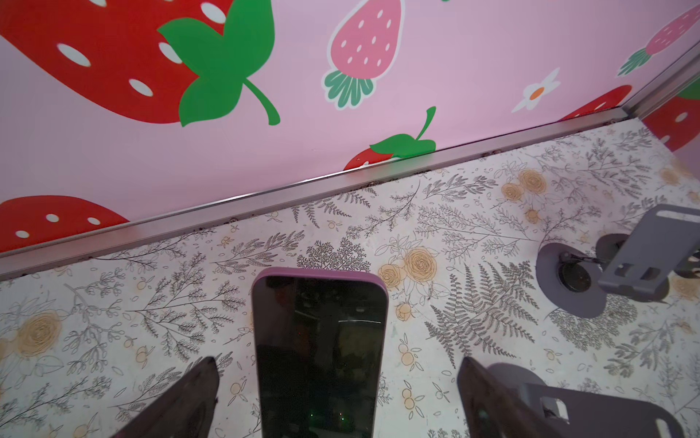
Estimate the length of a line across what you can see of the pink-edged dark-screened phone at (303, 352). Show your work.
Physical span ≈ 6.9 cm
Opposite edges: (256, 352), (381, 352)
Apparent span = 381 - 256 = 125 px
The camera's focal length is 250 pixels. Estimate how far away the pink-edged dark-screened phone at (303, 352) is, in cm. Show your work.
Depth = focal length * physical span / apparent span = 250 * 6.9 / 125 = 13.8 cm
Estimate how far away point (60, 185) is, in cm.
24.3
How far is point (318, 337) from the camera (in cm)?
13.2
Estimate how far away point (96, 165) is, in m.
0.237
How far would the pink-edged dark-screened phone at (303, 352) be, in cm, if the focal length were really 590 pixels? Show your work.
Depth = focal length * physical span / apparent span = 590 * 6.9 / 125 = 32.6 cm
